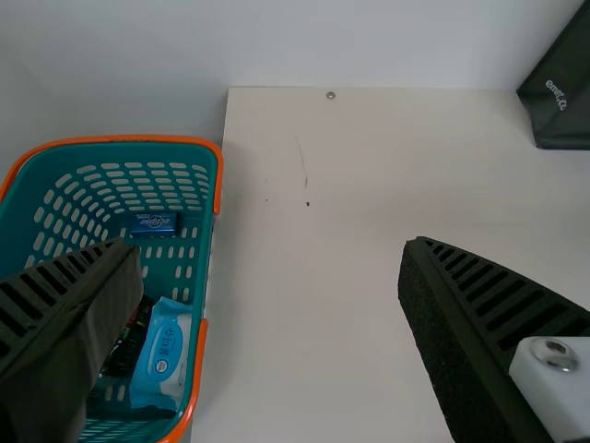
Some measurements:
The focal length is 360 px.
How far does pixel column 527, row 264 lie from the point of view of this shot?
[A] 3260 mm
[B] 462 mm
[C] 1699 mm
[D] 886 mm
B

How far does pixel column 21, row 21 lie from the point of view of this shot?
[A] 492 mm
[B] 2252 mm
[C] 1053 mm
A

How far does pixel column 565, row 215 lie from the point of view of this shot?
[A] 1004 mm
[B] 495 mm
B

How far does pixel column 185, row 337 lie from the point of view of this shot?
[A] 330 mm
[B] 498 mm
B

